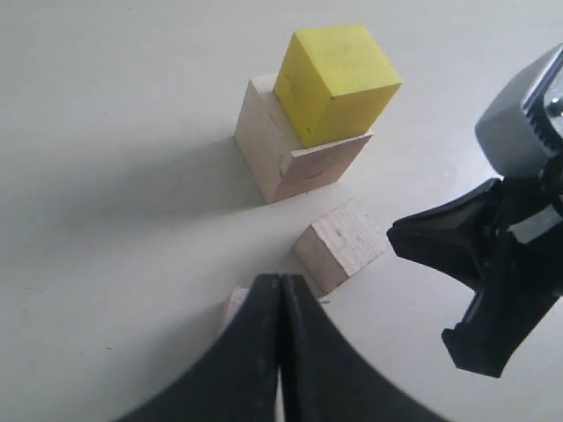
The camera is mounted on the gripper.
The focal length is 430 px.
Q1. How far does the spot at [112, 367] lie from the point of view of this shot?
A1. 29.8 centimetres.

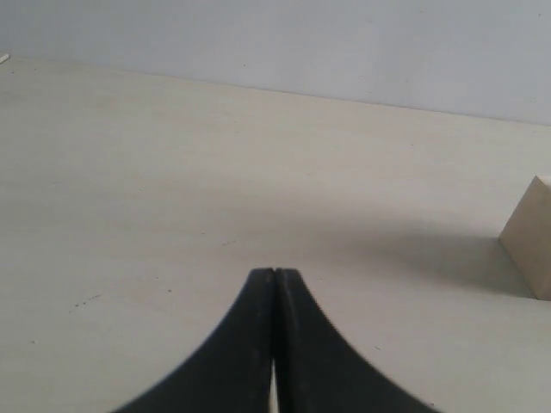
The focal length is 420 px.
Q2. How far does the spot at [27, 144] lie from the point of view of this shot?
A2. 45.8 centimetres.

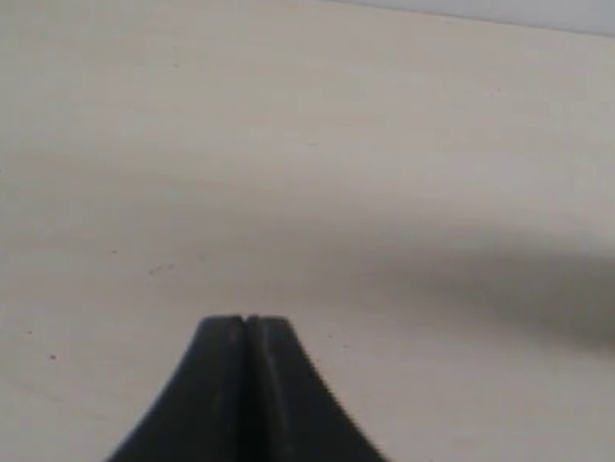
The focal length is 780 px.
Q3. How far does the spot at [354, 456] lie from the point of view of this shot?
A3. 8.2 centimetres.

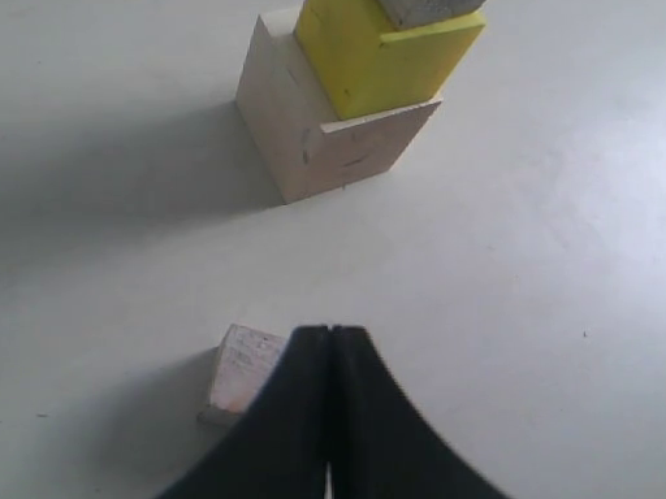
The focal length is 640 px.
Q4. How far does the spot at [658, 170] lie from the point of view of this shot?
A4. 50.5 centimetres.

